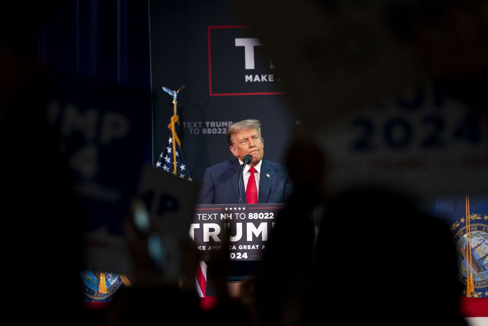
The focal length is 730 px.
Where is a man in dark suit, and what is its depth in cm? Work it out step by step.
Location: (253, 173)
Edges: (218, 202), (263, 141)
Size in pixels = √((263 - 218)² + (202 - 141)²) = 76 px
Physical size ≈ 42.6 cm
Depth = focal length × physical size / size in pixels = 730 × 42.6 / 76 = 409.2 cm
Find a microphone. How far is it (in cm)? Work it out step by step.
Location: (245, 162)
Edges: (239, 203), (248, 154)
Size in pixels = √((248 - 239)² + (203 - 154)²) = 50 px
Physical size ≈ 26.8 cm
Depth = focal length × physical size / size in pixels = 730 × 26.8 / 50 = 391.3 cm
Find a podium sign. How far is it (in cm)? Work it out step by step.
Location: (238, 225)
Edges: (190, 232), (273, 225)
Size in pixels = √((273 - 190)² + (232 - 225)²) = 83 px
Physical size ≈ 45.1 cm
Depth = focal length × physical size / size in pixels = 730 × 45.1 / 83 = 396.7 cm
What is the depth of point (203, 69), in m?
4.255
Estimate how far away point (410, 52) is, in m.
2.164
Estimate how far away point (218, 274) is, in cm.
207.0
